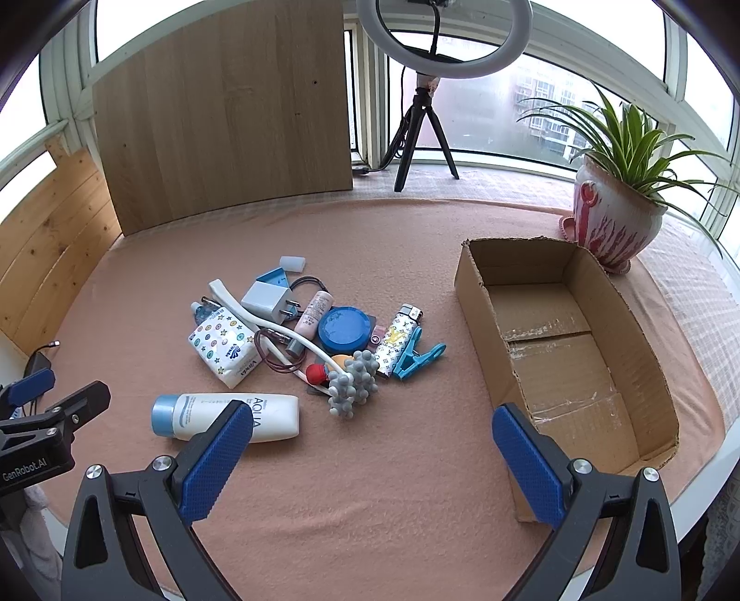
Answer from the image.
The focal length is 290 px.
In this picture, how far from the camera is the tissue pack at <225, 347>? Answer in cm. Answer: 24 centimeters.
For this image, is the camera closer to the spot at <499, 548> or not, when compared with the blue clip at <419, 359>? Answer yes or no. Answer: Yes.
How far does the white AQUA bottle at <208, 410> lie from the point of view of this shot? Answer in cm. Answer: 20 centimeters.
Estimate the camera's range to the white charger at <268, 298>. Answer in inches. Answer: 11 inches.
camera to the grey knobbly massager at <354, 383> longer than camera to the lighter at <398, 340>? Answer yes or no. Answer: No.
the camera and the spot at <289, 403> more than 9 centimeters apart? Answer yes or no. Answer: Yes.
